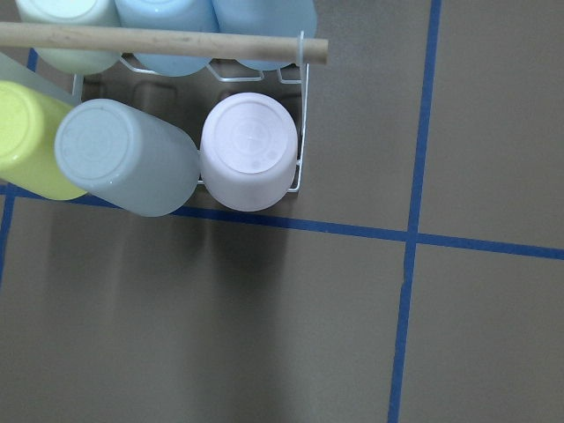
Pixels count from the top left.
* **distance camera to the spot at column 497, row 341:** 15 in
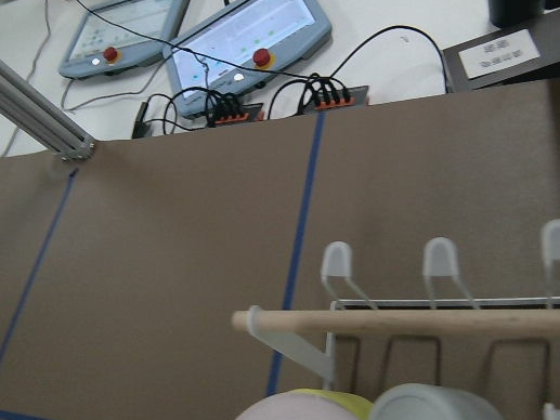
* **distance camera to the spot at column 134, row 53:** 40 in
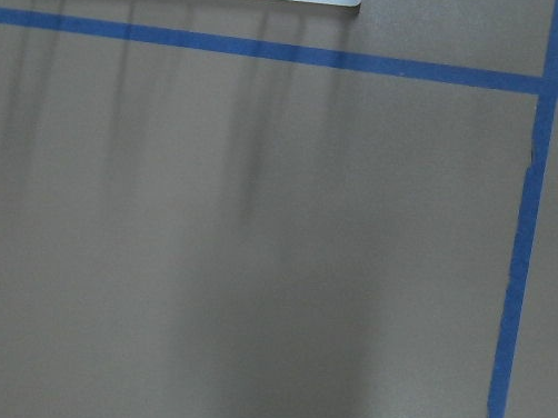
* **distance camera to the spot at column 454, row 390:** 11 in
